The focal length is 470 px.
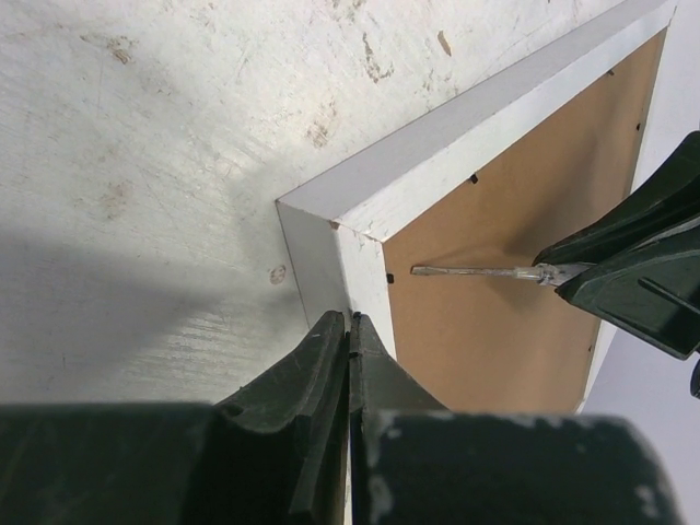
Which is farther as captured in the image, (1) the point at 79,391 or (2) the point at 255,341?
(2) the point at 255,341

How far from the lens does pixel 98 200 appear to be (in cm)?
10.8

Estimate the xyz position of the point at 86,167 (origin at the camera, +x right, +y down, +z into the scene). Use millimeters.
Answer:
(-57, -20, 104)

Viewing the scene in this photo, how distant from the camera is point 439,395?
0.24 meters

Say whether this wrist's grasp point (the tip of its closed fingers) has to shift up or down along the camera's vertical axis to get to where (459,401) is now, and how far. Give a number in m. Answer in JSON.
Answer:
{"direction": "down", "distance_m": 0.059}

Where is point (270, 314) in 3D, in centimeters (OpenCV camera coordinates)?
(-2.6, 1.7, 15.9)

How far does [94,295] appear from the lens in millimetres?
114

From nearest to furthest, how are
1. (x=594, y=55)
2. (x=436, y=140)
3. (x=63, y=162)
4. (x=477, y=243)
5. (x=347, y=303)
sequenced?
(x=63, y=162) < (x=347, y=303) < (x=436, y=140) < (x=477, y=243) < (x=594, y=55)

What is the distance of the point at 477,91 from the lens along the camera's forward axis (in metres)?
0.20

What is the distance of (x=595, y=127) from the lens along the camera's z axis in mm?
298

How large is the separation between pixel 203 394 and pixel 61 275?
59mm

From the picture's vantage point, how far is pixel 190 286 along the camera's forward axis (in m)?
0.13

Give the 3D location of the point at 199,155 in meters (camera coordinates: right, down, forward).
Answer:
(-0.038, -0.027, 0.122)

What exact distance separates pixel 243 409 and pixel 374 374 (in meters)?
0.03

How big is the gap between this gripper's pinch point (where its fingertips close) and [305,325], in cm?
2.9

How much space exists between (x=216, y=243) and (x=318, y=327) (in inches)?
1.49

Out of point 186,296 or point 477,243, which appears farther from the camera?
point 477,243

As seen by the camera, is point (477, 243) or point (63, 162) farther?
point (477, 243)

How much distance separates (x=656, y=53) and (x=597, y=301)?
26.9 cm

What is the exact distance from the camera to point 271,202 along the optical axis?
14.4 centimetres

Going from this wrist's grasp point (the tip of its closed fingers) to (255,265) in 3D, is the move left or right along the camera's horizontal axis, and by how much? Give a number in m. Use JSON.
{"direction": "left", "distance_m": 0.029}

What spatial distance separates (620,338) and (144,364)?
32.53 inches

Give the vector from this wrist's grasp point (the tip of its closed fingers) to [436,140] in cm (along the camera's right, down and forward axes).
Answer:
(3.1, -6.2, 1.8)

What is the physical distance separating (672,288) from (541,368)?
0.573 feet

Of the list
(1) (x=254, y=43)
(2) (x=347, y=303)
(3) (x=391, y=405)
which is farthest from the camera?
(2) (x=347, y=303)

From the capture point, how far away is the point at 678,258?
21.0cm

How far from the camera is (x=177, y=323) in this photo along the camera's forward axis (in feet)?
0.44
